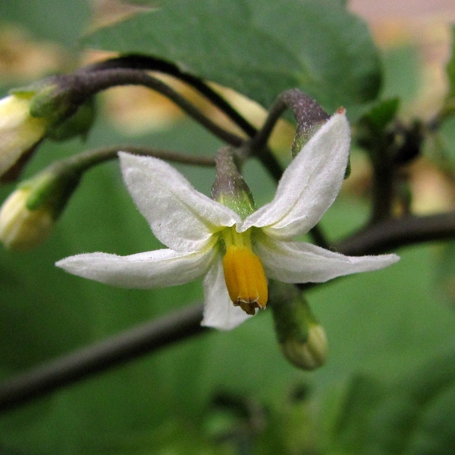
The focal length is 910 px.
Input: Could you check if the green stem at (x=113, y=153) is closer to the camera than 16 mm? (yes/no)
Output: no
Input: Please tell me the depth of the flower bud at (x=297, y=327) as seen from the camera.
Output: 32 mm
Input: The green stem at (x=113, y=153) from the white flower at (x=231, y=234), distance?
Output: 7 mm
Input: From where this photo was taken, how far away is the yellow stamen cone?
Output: 28 mm
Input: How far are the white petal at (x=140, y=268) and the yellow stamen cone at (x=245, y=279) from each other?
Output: 3 mm
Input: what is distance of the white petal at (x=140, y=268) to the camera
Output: 27 mm
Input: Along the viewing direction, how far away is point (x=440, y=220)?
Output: 37 mm
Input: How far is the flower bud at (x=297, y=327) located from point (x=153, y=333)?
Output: 9 mm
